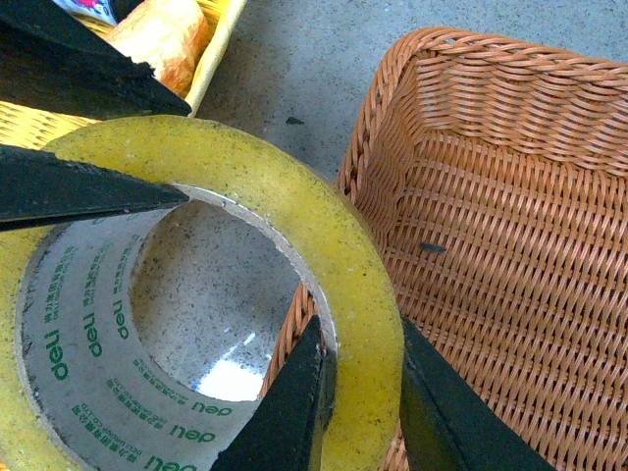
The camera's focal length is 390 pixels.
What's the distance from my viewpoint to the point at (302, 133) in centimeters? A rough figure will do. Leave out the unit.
28
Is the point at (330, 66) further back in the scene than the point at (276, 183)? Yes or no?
yes
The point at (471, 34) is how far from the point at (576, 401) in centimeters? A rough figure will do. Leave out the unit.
22
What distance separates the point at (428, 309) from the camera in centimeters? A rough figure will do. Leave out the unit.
24
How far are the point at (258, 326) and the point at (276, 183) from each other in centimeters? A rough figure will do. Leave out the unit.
18
